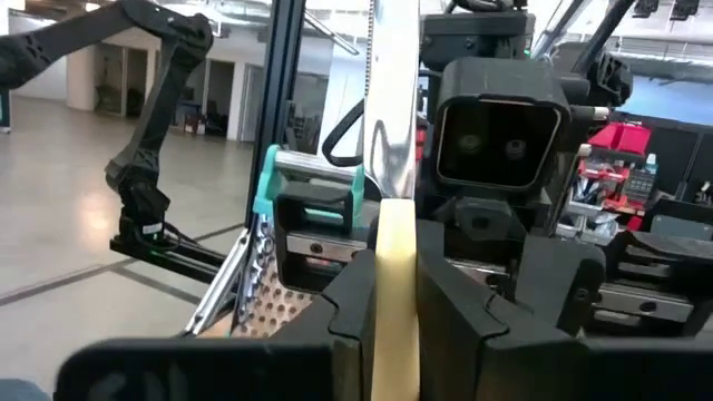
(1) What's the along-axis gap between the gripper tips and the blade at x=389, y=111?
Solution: Approximately 0.5 centimetres.
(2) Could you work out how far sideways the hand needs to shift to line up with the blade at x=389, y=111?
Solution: 0.2 centimetres to the left.
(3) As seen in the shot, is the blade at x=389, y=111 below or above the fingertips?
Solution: Above.
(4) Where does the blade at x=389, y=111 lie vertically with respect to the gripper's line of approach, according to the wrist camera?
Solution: 4.4 centimetres up.
